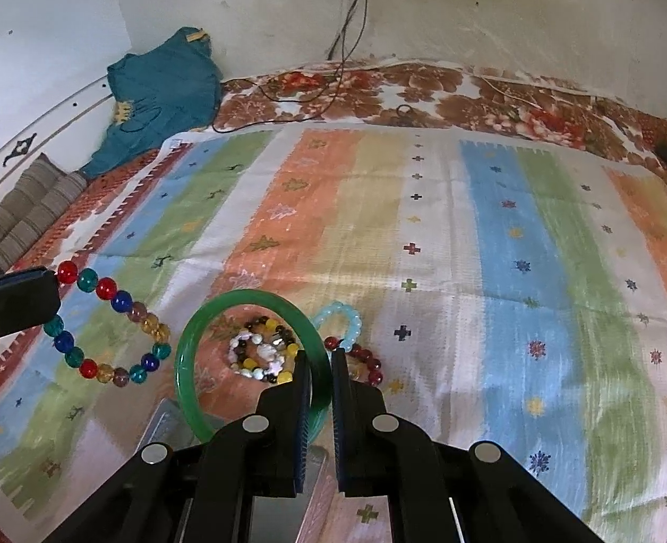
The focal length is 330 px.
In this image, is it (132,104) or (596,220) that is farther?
(132,104)

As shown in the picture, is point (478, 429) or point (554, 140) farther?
point (554, 140)

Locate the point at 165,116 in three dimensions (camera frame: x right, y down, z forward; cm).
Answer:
(-46.4, -43.9, 75.2)

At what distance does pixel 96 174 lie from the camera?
70.8 centimetres

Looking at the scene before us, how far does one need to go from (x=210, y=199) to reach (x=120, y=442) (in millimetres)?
407

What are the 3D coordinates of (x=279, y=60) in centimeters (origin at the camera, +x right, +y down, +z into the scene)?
(-17.0, -67.9, 88.1)

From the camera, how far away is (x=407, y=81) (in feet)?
2.446

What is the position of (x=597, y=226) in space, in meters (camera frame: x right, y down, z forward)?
(0.419, -0.075, 0.389)

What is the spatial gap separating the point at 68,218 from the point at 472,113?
99.6cm

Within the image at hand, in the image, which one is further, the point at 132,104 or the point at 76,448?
the point at 132,104

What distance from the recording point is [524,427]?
0.753ft

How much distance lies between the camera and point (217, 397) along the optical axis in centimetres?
28.9

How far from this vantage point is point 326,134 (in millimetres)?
632

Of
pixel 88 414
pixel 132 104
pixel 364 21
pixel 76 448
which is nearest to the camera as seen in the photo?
pixel 76 448

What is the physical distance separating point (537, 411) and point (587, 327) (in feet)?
0.416

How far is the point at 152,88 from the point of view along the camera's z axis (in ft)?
2.653

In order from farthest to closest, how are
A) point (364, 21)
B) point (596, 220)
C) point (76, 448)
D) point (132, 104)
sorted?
point (132, 104) → point (364, 21) → point (596, 220) → point (76, 448)

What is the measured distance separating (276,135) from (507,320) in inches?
22.74

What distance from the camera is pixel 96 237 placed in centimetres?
51.6

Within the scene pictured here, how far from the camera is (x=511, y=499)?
51mm

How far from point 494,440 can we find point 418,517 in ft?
0.778

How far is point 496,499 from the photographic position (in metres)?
0.049

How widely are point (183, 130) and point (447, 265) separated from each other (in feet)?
2.529
